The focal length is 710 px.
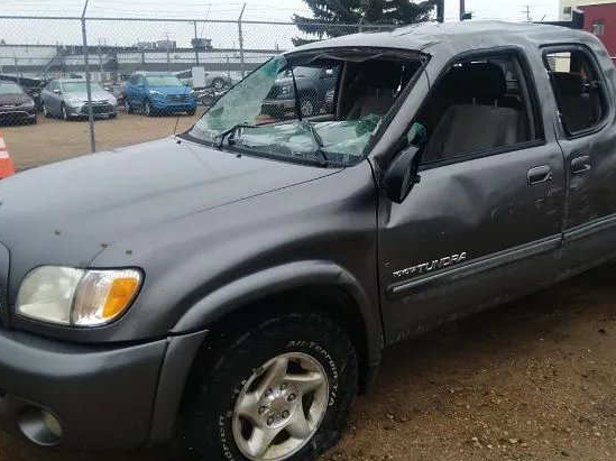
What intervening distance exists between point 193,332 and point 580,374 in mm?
2362

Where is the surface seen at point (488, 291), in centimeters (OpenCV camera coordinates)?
(92, 31, 355)

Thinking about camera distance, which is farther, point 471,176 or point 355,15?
point 355,15

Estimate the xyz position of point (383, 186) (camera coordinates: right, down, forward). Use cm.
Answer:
(32, -19, 303)

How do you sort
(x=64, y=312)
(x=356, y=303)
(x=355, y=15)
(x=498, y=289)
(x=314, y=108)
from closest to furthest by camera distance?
(x=64, y=312) → (x=356, y=303) → (x=498, y=289) → (x=314, y=108) → (x=355, y=15)

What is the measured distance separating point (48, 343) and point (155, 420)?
45cm

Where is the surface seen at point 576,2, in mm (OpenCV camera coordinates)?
(6397, -5435, 16624)

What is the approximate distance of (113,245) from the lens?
2543 millimetres

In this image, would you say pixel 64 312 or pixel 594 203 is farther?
pixel 594 203

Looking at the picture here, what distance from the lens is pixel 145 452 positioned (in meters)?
3.21

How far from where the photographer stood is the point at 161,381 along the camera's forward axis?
8.15 feet

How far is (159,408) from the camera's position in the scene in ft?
8.27

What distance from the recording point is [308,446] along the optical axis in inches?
118

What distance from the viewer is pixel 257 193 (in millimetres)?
2853

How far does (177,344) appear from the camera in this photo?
2484 millimetres

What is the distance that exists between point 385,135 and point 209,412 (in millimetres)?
1405

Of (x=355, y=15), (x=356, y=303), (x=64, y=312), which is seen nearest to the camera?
(x=64, y=312)

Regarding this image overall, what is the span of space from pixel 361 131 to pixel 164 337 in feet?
4.50

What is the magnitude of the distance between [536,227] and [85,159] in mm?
2373

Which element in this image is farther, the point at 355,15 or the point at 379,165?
the point at 355,15

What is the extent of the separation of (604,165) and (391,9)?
86.0ft

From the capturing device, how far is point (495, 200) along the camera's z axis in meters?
3.45

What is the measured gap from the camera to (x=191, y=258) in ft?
8.38
